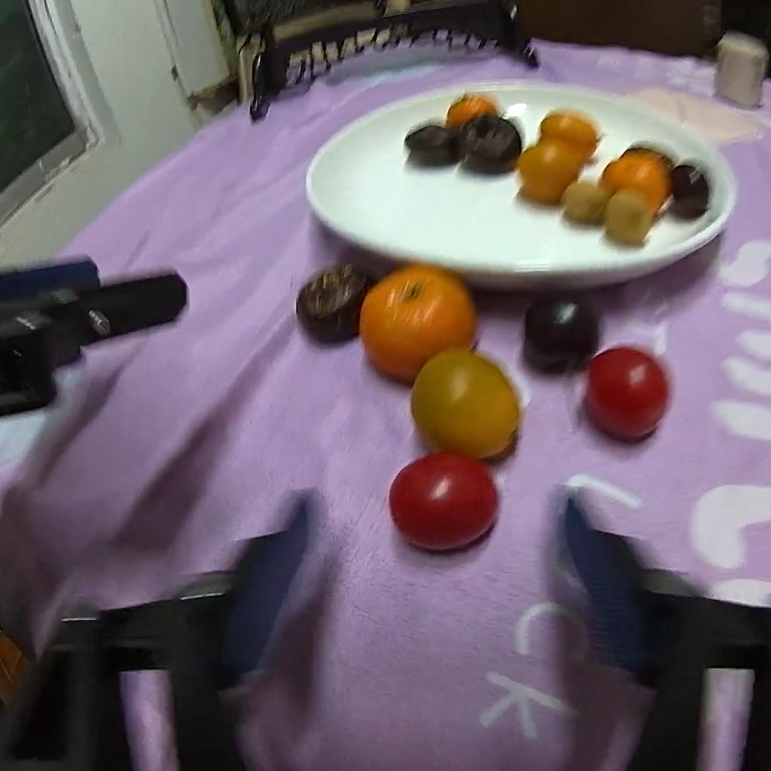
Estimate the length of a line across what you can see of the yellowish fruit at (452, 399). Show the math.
Physical size ≈ 3.6 cm
Opposite edges: (412, 391), (521, 414)
Apparent size = sqrt((521 - 412)^2 + (414 - 391)^2) = 111 px
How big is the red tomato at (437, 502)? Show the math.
Physical size ≈ 3.3 cm
Opposite edges: (388, 502), (499, 502)
Apparent size = 499 - 388 = 111 px
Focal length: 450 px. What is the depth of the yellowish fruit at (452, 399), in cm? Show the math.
Distance from the camera = focal length * physical size / apparent size = 450 * 3.6 / 111 = 14.6 cm
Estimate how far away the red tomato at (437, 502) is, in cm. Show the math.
Distance from the camera = focal length * physical size / apparent size = 450 * 3.3 / 111 = 13.4 cm
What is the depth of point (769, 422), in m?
0.141
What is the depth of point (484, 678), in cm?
10.8
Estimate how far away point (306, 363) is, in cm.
19.3
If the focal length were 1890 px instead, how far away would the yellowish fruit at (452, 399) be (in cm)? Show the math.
Distance from the camera = focal length * physical size / apparent size = 1890 * 3.6 / 111 = 61.3 cm
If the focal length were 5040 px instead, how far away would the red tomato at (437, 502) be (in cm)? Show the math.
Distance from the camera = focal length * physical size / apparent size = 5040 * 3.3 / 111 = 149.8 cm
